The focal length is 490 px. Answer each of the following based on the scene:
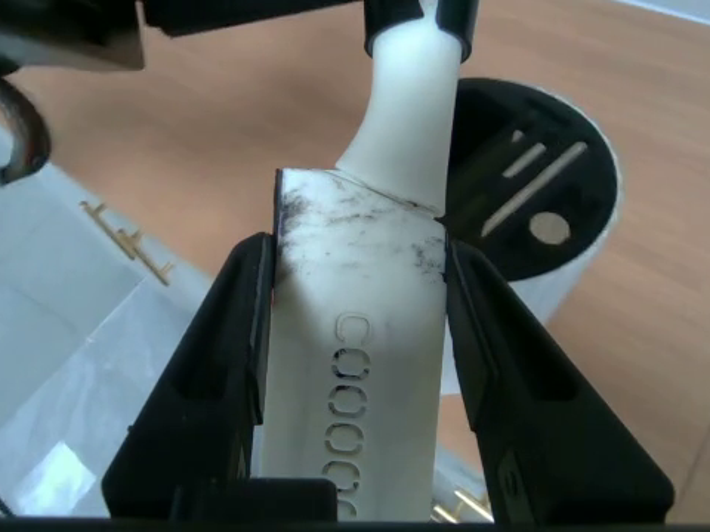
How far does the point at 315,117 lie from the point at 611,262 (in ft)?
1.143

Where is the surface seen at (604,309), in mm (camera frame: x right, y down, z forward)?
(209, 37, 422)

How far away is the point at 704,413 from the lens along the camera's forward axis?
375 millimetres

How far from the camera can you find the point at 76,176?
0.555 meters

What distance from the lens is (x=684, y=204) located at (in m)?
0.474

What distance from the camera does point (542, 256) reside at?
0.241 metres

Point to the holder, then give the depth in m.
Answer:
(592, 163), 0.259 m

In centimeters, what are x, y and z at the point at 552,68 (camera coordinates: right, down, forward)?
(23.2, -23.4, 58.7)

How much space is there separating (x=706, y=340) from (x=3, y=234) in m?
1.172

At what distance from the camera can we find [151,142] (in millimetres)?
575

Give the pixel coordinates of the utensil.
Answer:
(354, 355)

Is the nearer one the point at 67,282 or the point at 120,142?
the point at 120,142

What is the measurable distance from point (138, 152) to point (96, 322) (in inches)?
35.33

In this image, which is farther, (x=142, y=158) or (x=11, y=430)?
(x=11, y=430)

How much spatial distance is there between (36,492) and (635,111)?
56.95 inches

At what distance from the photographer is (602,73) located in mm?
580

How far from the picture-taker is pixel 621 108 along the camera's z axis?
0.548m

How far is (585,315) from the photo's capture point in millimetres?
418

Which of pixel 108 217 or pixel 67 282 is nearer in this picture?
pixel 108 217
